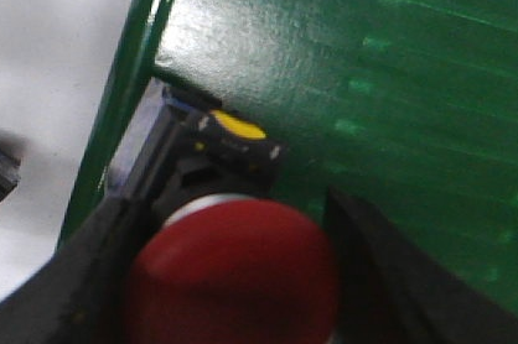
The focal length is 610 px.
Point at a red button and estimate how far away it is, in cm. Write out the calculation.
Position in the image: (233, 290)
Edge pixels: (124, 301), (337, 301)
Size in the image = 337 − 124 = 213 px
Physical size ≈ 3.8 cm
Depth = focal length × physical size ÷ size in the image = 610 × 3.8 ÷ 213 = 10.9 cm
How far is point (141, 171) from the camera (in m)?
0.141
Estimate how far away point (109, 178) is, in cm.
17.4
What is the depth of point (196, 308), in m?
0.102
